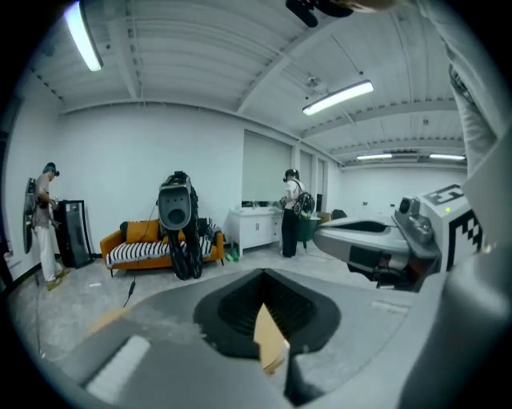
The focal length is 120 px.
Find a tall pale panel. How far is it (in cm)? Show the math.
Pixel: (268, 172)
Opposite edges: (265, 200), (267, 137)
Size in the image = sqrt((267 - 265)^2 + (200 - 137)^2) = 63 px
True size ≈ 149.1 cm
Depth = focal length * true size / size in the image = 120 * 149.1 / 63 = 284.0 cm
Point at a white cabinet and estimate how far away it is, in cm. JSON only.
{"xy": [258, 227], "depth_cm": 207.7}
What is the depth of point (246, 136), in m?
2.333
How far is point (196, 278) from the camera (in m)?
1.258
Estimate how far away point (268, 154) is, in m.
2.676
